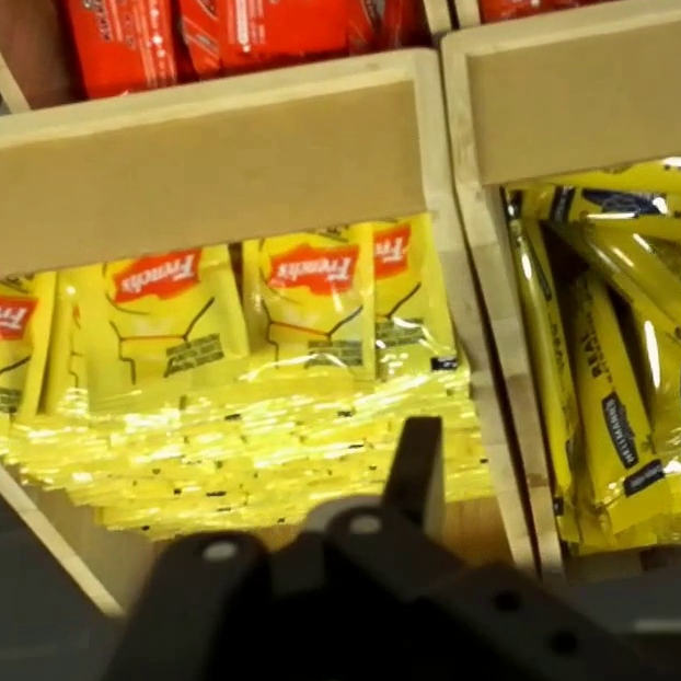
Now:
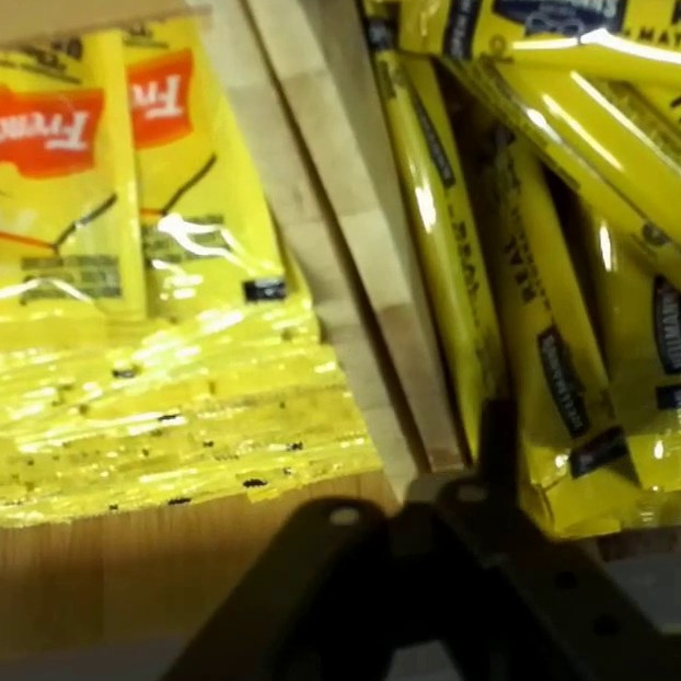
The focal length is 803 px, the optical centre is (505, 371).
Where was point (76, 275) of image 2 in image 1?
[338, 351]
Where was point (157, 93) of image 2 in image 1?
[389, 248]
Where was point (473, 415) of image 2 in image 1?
[558, 451]
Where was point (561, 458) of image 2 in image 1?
[616, 483]
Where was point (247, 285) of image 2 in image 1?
[433, 360]
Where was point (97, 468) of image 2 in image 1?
[295, 482]
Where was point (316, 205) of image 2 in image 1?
[479, 313]
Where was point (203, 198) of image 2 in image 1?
[411, 308]
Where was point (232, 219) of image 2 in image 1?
[428, 321]
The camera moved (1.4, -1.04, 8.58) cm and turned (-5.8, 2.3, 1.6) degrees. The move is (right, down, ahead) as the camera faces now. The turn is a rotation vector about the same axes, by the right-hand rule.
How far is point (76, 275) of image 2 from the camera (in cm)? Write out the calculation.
Match in image 1: (338, 351)
Lens distortion: small
With the camera's turn undone = (338, 351) rotated by (5.8, -2.3, -1.6) degrees = (301, 274)
Shift in x = 301 - 76 = 225 px
Pixels from centre = 301 - 505 = -204 px
Depth = (focal length · move right - pixels from centre · move ahead) / shift = (803 · 1.4 - (-204) · 8.58) / 225 = (1124.2 - (-1750.32)) / 225 = 2874.52 / 225 = 12.8 cm
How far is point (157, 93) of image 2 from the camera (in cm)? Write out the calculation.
Match in image 1: (389, 248)
Lens distortion: small
With the camera's turn undone = (389, 248) rotated by (5.8, -2.3, -1.6) degrees = (348, 166)
Shift in x = 348 - 157 = 191 px
Pixels from centre = 348 - 505 = -157 px
Depth = (focal length · move right - pixels from centre · move ahead) / shift = (803 · 1.4 - (-157) · 8.58) / 191 = (1124.2 - (-1347.06)) / 191 = 2471.26 / 191 = 12.9 cm
